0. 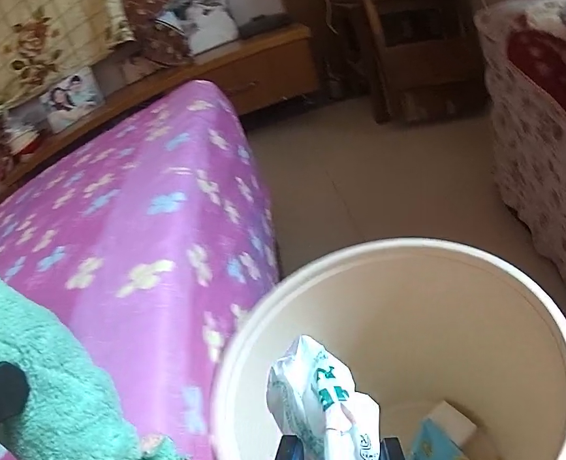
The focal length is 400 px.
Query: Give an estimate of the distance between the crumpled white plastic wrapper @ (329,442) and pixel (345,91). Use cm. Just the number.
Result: 175.5
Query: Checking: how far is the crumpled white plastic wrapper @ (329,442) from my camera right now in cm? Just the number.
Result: 9.3
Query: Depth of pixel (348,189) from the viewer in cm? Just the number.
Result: 111.0
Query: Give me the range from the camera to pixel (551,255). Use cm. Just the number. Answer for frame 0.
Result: 65.0
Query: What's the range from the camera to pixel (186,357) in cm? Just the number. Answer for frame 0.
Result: 23.6
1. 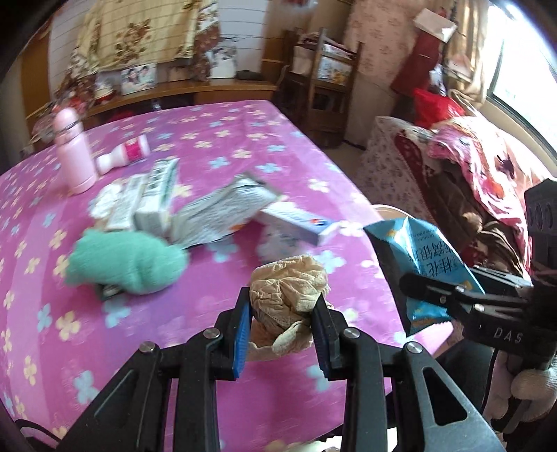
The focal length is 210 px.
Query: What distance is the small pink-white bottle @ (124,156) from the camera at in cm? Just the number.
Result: 31.1
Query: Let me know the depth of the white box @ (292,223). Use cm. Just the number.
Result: 22.8
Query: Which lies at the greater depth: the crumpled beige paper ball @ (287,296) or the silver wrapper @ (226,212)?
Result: silver wrapper
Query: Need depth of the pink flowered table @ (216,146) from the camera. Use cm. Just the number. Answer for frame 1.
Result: 41.5
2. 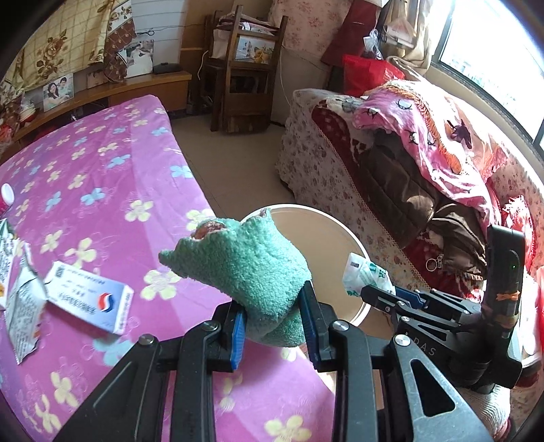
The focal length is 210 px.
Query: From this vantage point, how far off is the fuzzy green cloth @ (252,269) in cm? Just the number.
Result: 9.0
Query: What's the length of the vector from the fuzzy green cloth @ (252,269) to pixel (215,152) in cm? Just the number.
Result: 117.8
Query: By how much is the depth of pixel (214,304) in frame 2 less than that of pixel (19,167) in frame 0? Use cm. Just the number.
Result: 120.0
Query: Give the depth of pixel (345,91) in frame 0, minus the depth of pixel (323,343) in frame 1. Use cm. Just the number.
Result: 161.9
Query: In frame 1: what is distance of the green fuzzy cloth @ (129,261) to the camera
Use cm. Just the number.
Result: 15.8
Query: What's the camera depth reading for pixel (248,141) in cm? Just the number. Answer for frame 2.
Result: 126.3
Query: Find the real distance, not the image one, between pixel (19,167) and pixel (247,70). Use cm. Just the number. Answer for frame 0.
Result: 95.9
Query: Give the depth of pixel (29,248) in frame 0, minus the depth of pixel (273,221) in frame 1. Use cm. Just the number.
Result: 20.2
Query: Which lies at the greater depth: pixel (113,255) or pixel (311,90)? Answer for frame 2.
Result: pixel (311,90)
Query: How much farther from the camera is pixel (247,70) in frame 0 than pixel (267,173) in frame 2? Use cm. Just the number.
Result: 31.8
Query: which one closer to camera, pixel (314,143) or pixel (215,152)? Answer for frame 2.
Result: pixel (314,143)
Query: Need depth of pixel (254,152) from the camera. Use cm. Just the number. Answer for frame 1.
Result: 41.7
